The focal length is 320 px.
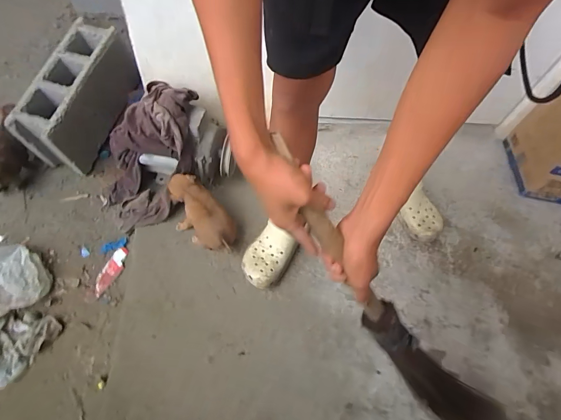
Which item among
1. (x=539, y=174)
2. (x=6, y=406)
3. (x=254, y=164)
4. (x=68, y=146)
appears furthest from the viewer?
(x=539, y=174)

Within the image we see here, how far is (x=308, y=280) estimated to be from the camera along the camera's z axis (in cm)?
81.8

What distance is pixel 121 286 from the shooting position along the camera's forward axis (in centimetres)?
76.5

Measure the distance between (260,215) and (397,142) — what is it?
586 mm

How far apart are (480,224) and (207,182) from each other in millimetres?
830

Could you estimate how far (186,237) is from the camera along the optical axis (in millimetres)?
835

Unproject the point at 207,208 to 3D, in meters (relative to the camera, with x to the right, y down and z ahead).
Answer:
(-0.179, -0.005, 0.770)

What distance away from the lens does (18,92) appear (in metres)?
1.03

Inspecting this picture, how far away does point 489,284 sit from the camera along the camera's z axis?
88.7 cm

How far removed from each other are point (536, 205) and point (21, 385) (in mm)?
1492

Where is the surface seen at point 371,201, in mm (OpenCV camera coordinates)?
(101, -9, 366)

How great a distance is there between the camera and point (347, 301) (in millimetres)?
796

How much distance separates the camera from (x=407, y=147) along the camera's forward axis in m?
0.32

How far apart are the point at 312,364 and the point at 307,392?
5.7 cm

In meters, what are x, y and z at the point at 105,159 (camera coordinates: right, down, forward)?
(-0.557, -0.159, 0.981)

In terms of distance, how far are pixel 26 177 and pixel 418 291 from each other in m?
1.11

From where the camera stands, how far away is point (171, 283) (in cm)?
75.7

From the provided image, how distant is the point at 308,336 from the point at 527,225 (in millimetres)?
786

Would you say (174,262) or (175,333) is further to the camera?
(174,262)

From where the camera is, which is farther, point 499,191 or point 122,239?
point 499,191

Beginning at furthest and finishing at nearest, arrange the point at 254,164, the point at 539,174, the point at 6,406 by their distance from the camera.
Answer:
the point at 539,174, the point at 6,406, the point at 254,164

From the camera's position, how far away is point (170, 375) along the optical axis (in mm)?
650

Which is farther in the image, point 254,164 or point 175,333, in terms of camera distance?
point 175,333
